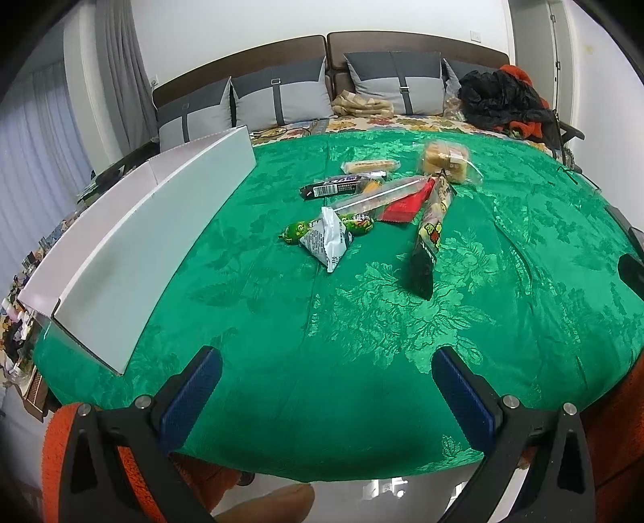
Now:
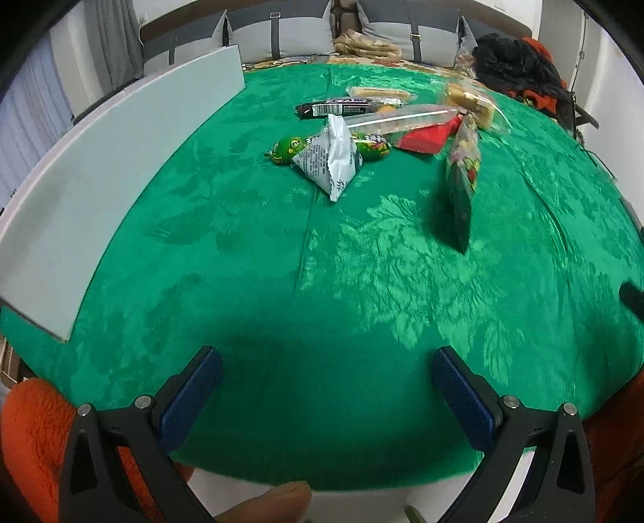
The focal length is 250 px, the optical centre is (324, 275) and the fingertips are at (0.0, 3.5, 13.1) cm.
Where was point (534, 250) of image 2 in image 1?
[496, 286]
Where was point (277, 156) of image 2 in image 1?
[288, 238]
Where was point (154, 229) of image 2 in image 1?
[197, 294]
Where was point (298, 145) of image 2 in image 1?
[303, 229]
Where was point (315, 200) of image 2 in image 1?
[318, 272]
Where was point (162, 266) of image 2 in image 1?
[205, 322]
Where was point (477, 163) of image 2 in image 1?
[438, 226]
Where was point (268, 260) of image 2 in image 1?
[285, 318]
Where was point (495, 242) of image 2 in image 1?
[458, 287]
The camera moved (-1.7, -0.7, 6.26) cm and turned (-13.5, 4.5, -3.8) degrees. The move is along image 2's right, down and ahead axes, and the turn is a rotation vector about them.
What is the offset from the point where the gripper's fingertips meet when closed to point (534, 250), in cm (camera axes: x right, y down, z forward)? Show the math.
Same point in image 1: (496, 286)
Lens distortion: too large to triangulate
Depth by eye ≈ 14.3 cm
Right of the camera ≈ 16.4 cm
Down from the camera ≈ -2.0 cm
From the fingertips = (right, down, depth) - fingertips = (16.4, -2.0, 14.3) - (0.0, 3.5, 13.1) = (16.4, -5.5, 1.2) cm
Between the fingers? no
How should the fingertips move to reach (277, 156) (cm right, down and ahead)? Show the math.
Same point in image 1: (288, 238)
Lens distortion: too large to triangulate
Depth by eye ≈ 18.9 cm
Right of the camera ≈ -4.0 cm
Down from the camera ≈ -9.9 cm
From the fingertips = (right, down, depth) - fingertips = (-4.0, -9.9, 18.9) - (0.0, 3.5, 13.1) = (-4.0, -13.4, 5.8) cm
Between the fingers? no
